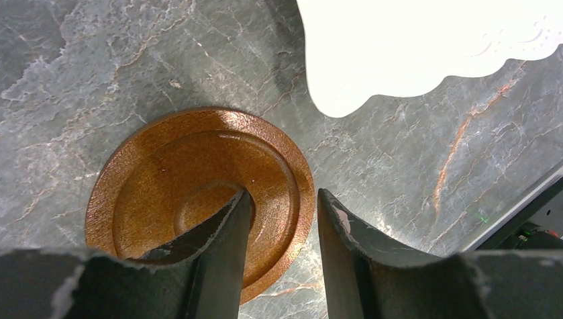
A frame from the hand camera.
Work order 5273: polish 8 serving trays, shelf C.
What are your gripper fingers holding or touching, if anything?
The brown plate's rim
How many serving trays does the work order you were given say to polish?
The work order says to polish 8 serving trays.
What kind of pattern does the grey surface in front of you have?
Marble-like veins and mottling
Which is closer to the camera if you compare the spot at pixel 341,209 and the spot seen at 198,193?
The spot at pixel 341,209.
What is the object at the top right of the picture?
It is a smooth white object with a scalloped, wavy edge.
